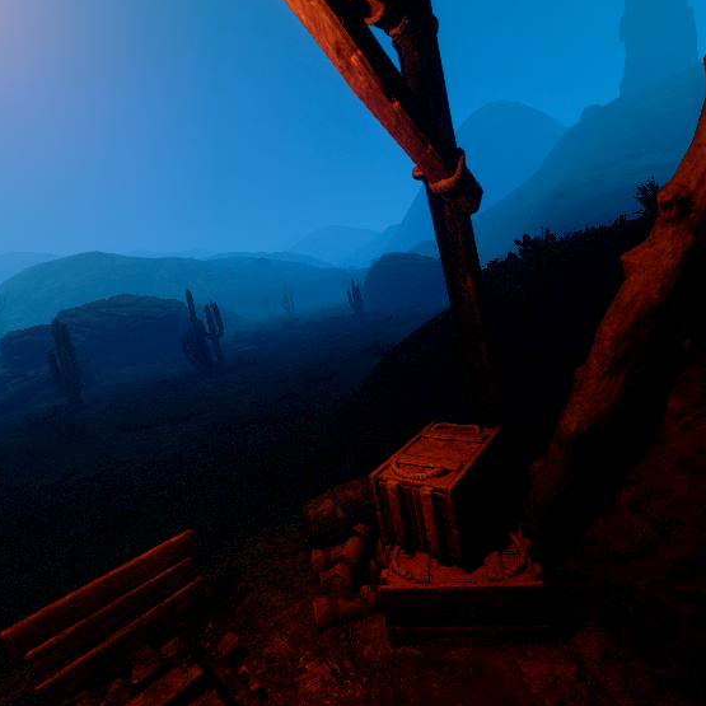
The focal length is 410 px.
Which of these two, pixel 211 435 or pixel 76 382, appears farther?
pixel 76 382

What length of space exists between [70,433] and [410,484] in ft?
41.3

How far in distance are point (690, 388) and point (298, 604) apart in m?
3.36

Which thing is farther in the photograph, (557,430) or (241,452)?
(241,452)

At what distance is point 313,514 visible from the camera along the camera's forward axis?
13.5 ft

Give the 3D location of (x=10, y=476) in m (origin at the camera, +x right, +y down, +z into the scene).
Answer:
(-7.64, 2.77, 9.17)

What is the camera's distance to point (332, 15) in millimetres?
2138

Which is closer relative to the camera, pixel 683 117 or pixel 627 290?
pixel 627 290

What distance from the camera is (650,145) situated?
50722 mm

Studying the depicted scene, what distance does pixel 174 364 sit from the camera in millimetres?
24480

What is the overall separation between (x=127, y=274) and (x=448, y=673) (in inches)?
3584

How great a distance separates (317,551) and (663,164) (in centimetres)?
5762

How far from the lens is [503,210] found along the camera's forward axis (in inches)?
2738

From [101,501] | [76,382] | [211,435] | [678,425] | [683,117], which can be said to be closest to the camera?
[678,425]

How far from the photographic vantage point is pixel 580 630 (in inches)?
102

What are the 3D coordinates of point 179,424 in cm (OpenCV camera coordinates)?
(-480, 200, 1135)

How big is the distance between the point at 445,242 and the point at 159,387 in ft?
54.9

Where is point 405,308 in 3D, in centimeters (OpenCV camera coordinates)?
(412, -345, 3203)

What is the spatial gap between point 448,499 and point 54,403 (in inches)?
828

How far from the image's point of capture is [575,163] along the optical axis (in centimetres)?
6508

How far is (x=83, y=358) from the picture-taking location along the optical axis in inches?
893

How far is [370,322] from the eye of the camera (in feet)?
88.4

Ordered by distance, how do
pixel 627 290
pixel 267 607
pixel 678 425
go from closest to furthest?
1. pixel 627 290
2. pixel 678 425
3. pixel 267 607
